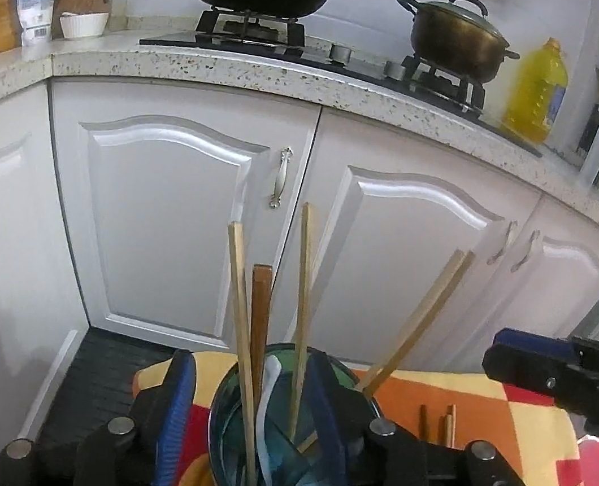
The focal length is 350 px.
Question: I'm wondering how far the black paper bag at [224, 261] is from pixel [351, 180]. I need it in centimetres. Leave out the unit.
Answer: Black paper bag not found

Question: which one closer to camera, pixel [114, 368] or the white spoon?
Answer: white spoon

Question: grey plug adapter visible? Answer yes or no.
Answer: No

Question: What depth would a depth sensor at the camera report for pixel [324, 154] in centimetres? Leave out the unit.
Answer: 53.3

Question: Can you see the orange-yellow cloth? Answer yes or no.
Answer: Yes

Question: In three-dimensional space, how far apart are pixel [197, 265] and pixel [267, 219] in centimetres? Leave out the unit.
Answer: 17.9

